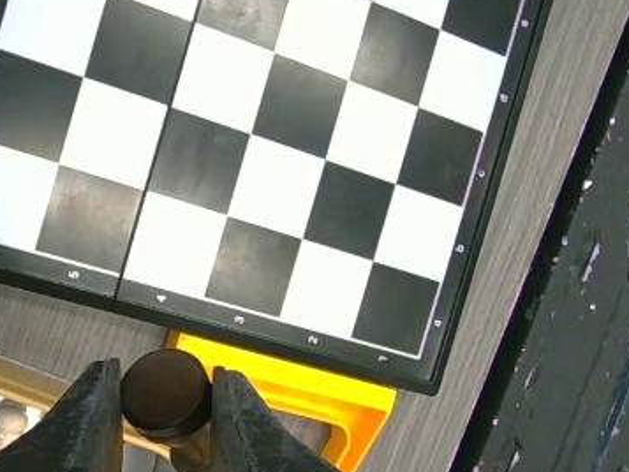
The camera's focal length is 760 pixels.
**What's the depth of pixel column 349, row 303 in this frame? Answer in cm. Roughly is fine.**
31 centimeters

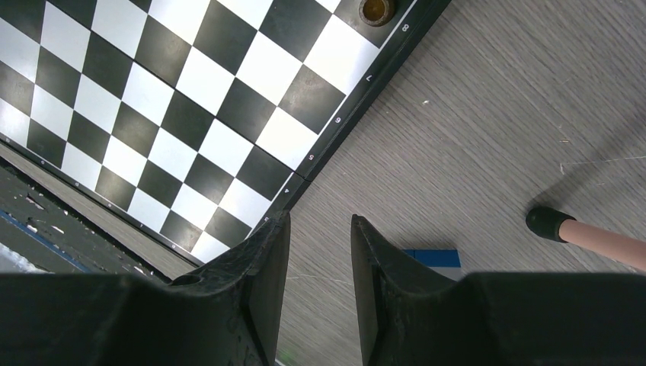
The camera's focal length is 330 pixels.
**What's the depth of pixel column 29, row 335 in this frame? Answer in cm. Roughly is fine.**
3 centimeters

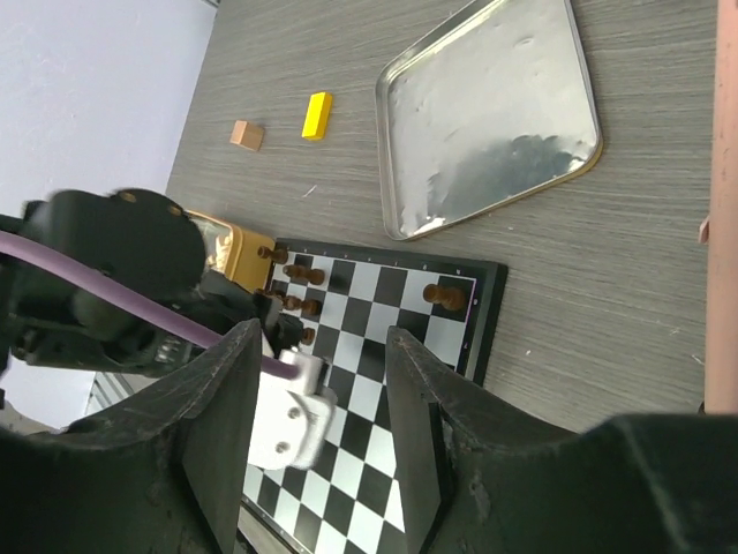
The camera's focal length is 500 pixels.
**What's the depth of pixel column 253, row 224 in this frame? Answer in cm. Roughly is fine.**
63 centimeters

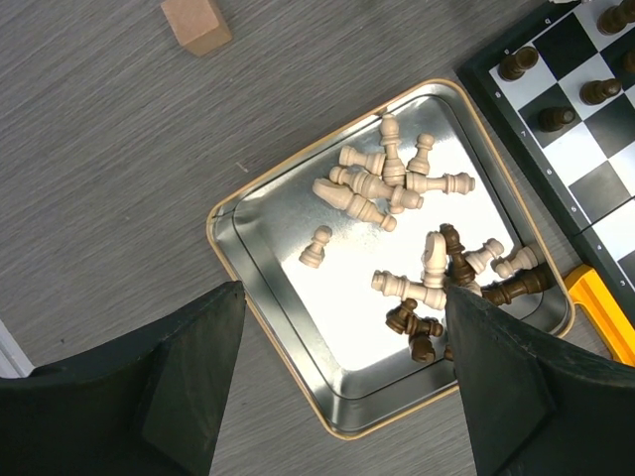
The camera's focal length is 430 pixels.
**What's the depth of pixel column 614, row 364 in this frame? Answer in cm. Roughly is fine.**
8 centimeters

